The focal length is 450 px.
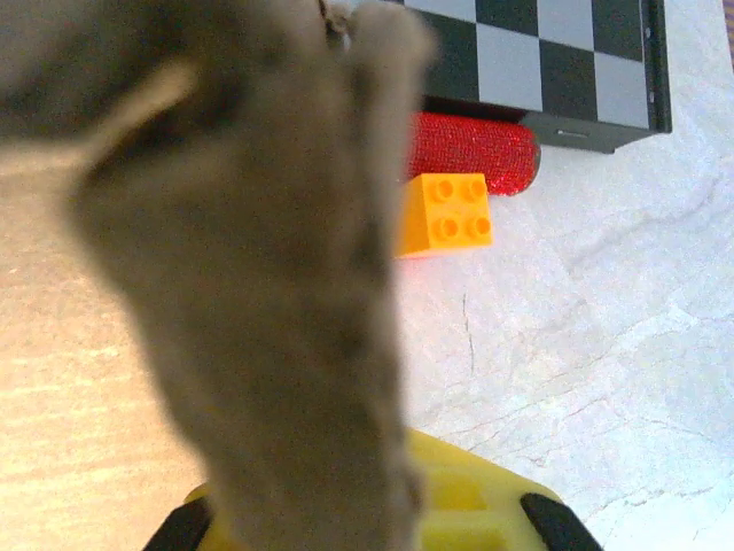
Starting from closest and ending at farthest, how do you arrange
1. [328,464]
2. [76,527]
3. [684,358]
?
[328,464], [76,527], [684,358]

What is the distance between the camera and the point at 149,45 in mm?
159

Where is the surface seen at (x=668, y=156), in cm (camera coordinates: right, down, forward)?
(22.6, -8.9, 32.9)

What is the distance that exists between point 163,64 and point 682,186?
0.355m

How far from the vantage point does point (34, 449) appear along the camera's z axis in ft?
0.586

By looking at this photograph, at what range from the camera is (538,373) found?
273 mm

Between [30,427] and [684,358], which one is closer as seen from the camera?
[30,427]

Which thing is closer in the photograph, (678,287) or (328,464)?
(328,464)

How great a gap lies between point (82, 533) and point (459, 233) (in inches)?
7.81

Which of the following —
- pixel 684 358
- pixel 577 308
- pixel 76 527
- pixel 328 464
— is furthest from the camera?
pixel 684 358

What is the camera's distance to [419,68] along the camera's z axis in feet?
0.682

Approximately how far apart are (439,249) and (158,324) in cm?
11.9

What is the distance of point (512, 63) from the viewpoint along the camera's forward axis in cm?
22.8

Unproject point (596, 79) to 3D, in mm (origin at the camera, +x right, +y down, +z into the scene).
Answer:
(132, -110, 250)

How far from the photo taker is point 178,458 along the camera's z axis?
0.198 meters

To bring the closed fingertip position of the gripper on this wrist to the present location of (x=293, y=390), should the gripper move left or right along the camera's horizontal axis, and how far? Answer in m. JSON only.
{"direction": "left", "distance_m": 0.028}

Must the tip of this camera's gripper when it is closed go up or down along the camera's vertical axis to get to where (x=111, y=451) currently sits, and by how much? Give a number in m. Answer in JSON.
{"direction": "down", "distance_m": 0.039}

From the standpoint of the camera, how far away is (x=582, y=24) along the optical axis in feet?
0.815

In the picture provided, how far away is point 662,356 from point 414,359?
0.645ft

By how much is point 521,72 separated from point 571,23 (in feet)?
0.166

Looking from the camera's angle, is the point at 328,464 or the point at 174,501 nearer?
the point at 328,464

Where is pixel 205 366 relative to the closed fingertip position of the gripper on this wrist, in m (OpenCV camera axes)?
(-0.062, 0.000, 0.082)

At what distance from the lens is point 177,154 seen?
0.164m

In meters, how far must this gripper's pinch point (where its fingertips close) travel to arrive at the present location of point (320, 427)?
0.087

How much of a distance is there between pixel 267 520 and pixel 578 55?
27.6 centimetres

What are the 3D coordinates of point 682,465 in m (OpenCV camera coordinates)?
(0.226, 0.133, 0.314)

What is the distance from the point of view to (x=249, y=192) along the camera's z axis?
0.165 metres
